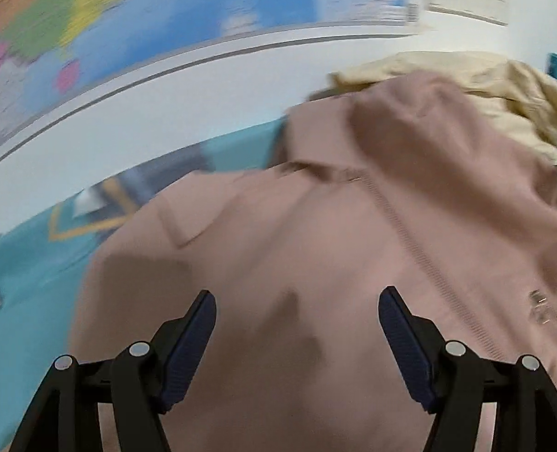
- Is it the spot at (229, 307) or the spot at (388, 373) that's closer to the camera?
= spot at (388, 373)
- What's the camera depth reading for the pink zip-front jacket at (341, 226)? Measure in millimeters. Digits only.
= 204
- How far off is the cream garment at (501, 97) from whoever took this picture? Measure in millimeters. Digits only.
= 205
